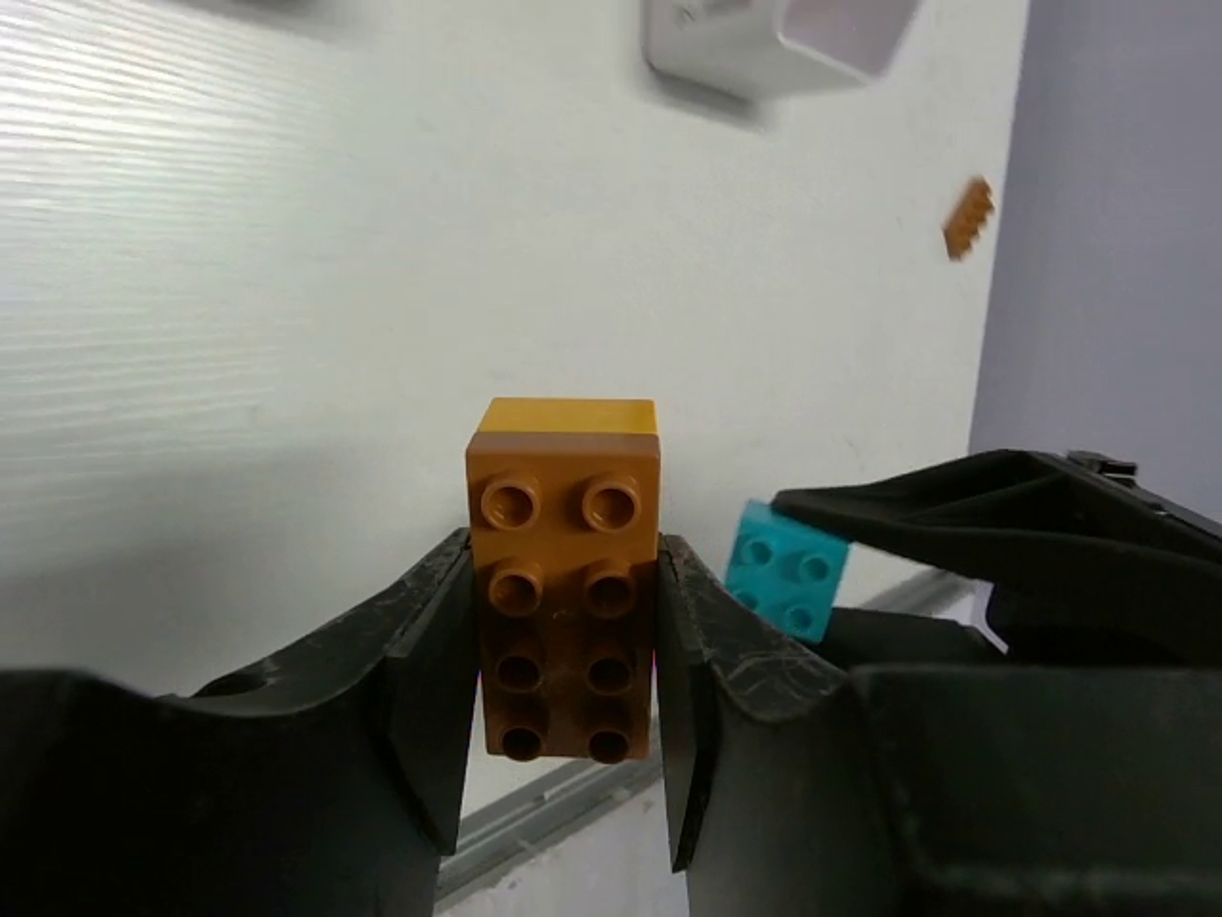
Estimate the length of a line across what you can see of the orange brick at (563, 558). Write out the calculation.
Actual size ≈ 7.0 cm
Edges: (563, 400), (563, 757)
Size in the image = 757 - 400 = 357 px
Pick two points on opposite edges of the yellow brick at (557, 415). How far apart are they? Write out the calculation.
Actual size ≈ 3.2 cm
Edges: (486, 414), (656, 418)
Size in the image = √((656 - 486)² + (418 - 414)²) = 170 px
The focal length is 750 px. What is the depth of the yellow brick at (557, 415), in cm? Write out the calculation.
Distance = focal length × actual size / size in the image = 750 × 3.2 / 170 = 14.1 cm
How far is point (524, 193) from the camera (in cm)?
31.0
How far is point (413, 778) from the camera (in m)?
0.088
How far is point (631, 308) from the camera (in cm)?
36.6
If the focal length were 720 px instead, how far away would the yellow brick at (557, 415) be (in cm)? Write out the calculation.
Distance = focal length × actual size / size in the image = 720 × 3.2 / 170 = 13.6 cm
